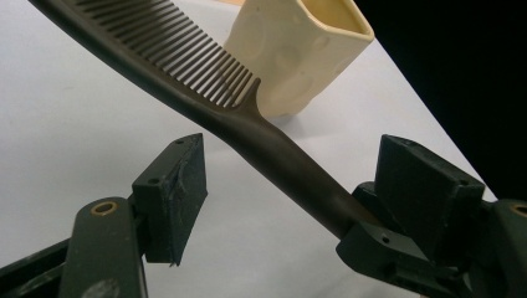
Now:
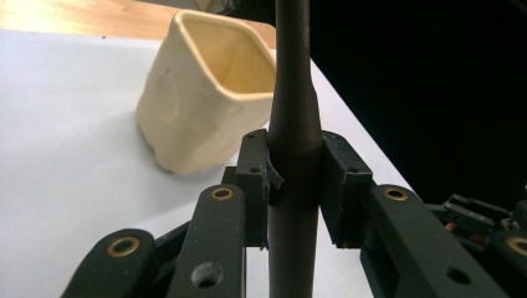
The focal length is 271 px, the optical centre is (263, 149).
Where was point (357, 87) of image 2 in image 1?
[422, 81]
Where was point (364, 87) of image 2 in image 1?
[431, 81]
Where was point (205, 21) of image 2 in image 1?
out of view
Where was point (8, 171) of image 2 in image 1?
[119, 92]
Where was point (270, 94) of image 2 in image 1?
[355, 32]
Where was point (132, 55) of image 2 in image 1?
[214, 15]
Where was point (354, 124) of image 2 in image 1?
[423, 106]
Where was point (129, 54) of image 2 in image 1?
[212, 14]
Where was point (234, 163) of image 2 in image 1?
[302, 120]
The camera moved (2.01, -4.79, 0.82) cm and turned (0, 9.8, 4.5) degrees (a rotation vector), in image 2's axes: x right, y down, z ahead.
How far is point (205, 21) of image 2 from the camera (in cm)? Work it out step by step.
Match in image 1: out of view, so can't triangulate
Depth by eye ≈ 20.3 cm
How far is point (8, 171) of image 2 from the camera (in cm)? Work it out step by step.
Match in image 1: (119, 92)
Lens distortion: small
With the camera's turn undone = (119, 92) rotated by (0, -9.8, -4.5) degrees = (48, 100)
Parallax in y = 100 − 171 = -71 px
Pixels from centre = 100 − 149 = -49 px
Depth = (focal length × move down − pixels from centre × move ahead) / parallax = (271 × (-4.79) − (-49) × 0.82) / (-71) = (-1298.09 − (-40.18)) / (-71) = -1257.91 / (-71) = 17.7 cm
